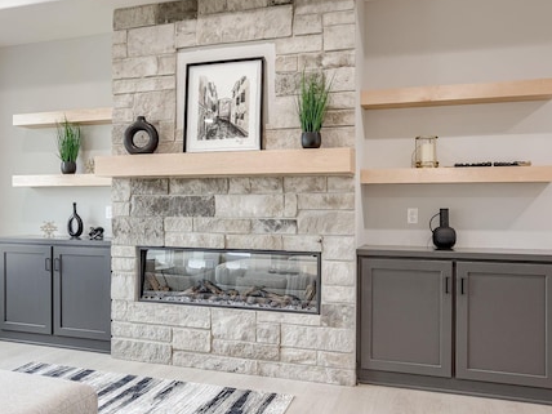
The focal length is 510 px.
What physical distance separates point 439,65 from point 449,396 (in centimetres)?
231

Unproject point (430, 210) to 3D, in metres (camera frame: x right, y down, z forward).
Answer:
(1.12, 0.03, 3.88)

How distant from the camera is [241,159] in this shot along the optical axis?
3457 millimetres

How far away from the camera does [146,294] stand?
3952 mm

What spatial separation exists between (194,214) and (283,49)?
4.47ft

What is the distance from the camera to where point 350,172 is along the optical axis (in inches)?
131

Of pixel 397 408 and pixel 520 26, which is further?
pixel 520 26

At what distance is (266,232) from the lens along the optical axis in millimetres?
3685

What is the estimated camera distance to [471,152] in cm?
384

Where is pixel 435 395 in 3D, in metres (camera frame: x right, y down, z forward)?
(1.01, 1.21, 3.38)

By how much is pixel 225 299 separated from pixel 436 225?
1.65m

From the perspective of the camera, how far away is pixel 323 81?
3.58m

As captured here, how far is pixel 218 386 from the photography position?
3.36 metres

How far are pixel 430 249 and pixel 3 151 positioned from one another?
13.4 feet

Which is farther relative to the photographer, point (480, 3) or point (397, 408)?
point (480, 3)

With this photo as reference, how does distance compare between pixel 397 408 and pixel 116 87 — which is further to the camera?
pixel 116 87

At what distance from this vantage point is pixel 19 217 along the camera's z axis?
15.8ft

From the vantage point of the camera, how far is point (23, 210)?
4.80 metres

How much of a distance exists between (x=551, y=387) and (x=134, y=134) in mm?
3267

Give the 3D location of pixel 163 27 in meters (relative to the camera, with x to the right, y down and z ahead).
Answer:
(-0.88, -1.39, 3.91)

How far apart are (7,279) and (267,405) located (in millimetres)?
2664
